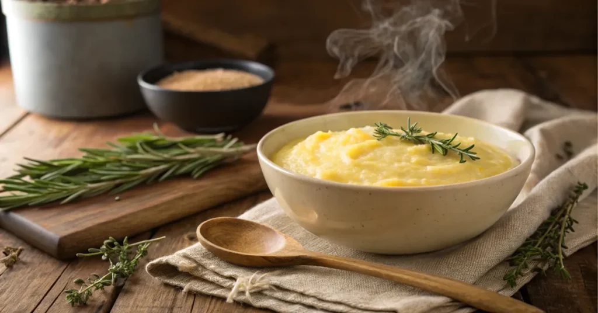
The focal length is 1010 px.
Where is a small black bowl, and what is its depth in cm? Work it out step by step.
Location: (207, 101)
Endpoints: (144, 98), (268, 97)
Apparent size = sqrt((268 - 144)**2 + (98 - 97)**2) = 124 px
Actual size ~ 10.5 cm
Distance from the camera = focal length * actual size / apparent size = 1010 * 10.5 / 124 = 85.5 cm
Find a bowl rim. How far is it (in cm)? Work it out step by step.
Location: (399, 189)
Endpoints: (258, 155), (533, 158)
Apparent size = sqrt((533 - 258)**2 + (158 - 155)**2) = 275 px
Actual size ~ 16.0 cm
Distance from the camera = focal length * actual size / apparent size = 1010 * 16.0 / 275 = 58.8 cm
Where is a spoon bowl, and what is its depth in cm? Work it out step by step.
Location: (246, 241)
Endpoints: (197, 233), (300, 251)
Apparent size = sqrt((300 - 197)**2 + (251 - 233)**2) = 105 px
Actual size ~ 6.3 cm
Distance from the camera = focal length * actual size / apparent size = 1010 * 6.3 / 105 = 60.6 cm
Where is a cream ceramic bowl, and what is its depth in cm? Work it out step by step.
Location: (396, 204)
Endpoints: (269, 187), (520, 190)
Apparent size = sqrt((520 - 269)**2 + (190 - 187)**2) = 251 px
Actual size ~ 14.5 cm
Distance from the camera = focal length * actual size / apparent size = 1010 * 14.5 / 251 = 58.3 cm
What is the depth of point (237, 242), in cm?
61.3
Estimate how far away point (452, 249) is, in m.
0.615
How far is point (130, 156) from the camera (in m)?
0.736
